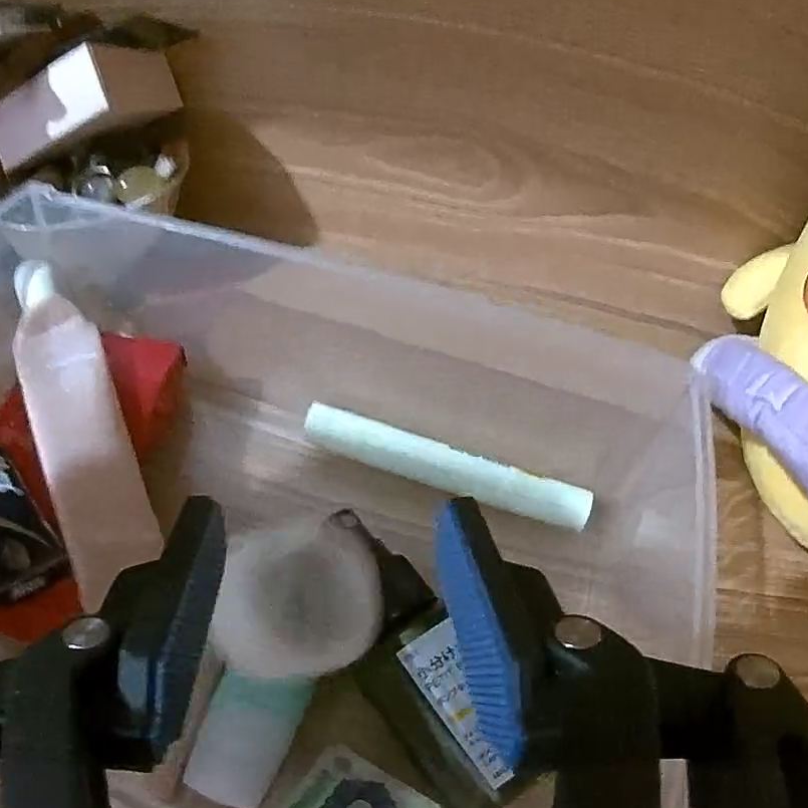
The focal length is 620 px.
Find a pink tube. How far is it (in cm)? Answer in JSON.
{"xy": [81, 421], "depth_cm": 18.8}
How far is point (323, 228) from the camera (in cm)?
33.4
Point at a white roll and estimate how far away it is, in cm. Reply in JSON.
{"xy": [302, 606], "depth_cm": 14.6}
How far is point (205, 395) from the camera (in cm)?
25.0
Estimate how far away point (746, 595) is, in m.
0.184
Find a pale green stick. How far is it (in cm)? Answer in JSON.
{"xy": [443, 466], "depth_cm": 21.1}
